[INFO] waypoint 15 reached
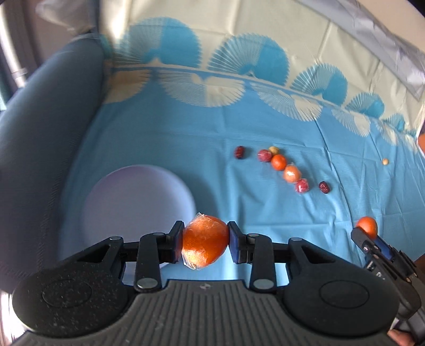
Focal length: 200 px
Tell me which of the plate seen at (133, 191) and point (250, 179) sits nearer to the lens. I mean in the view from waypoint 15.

the plate seen at (133, 191)

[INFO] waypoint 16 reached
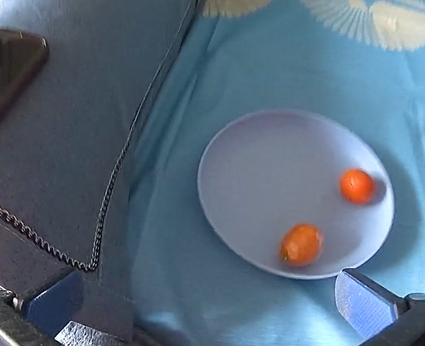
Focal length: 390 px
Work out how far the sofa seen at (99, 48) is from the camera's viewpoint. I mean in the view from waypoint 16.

around 0.320 m

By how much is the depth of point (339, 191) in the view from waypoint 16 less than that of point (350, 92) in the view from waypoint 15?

0.208 m

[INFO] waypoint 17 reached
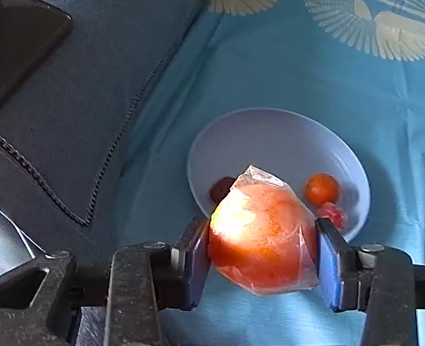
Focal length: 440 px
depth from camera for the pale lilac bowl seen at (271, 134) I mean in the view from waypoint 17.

around 0.501 m

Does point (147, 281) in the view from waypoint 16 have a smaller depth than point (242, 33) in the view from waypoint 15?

yep

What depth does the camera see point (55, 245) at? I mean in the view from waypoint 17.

around 0.308 m

